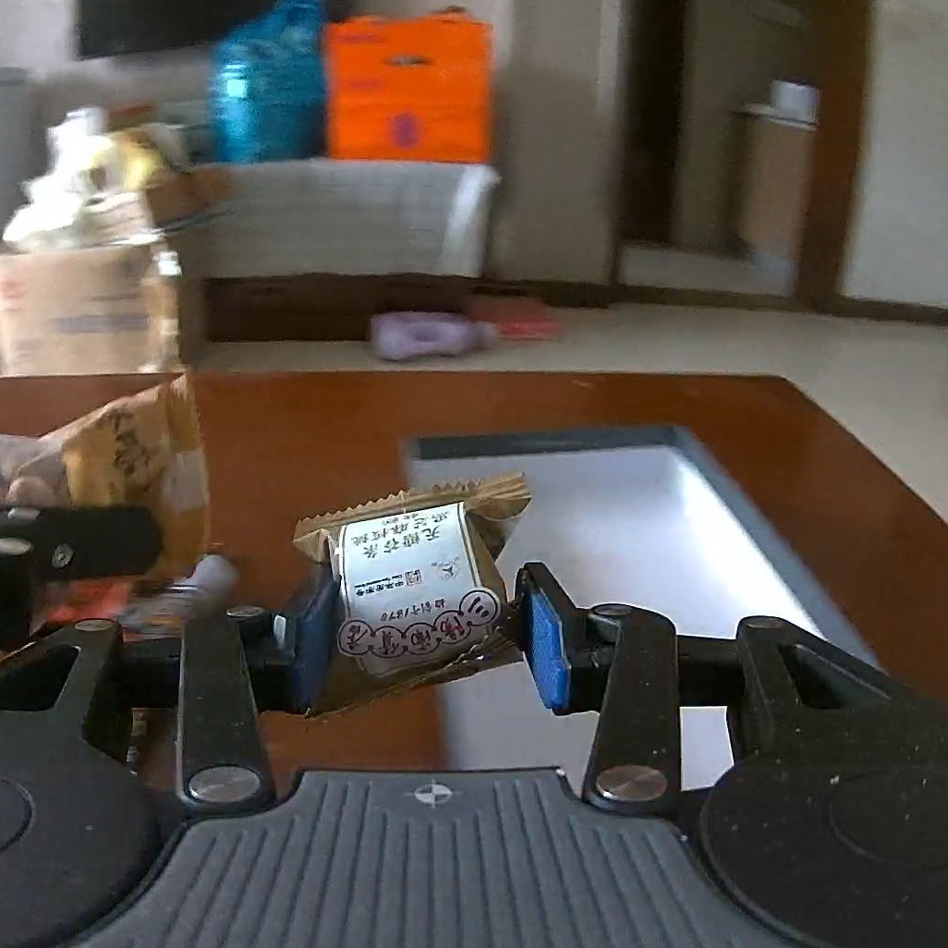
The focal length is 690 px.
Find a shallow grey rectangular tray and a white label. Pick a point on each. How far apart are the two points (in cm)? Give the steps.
Shallow grey rectangular tray: at (636, 517), depth: about 40.5 cm
White label: at (419, 605), depth: about 12.4 cm
Gap in the image plane: about 13.2 cm
Depth gap = 40.5 - 12.4 = 28.1 cm
Straight-line distance = sqrt(gap in the image plane^2 + depth gap^2) = sqrt(13.2^2 + 28.1^2) = 31.0 cm
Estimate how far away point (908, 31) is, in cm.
193.4
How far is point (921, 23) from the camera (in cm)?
191.1
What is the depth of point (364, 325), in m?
1.949
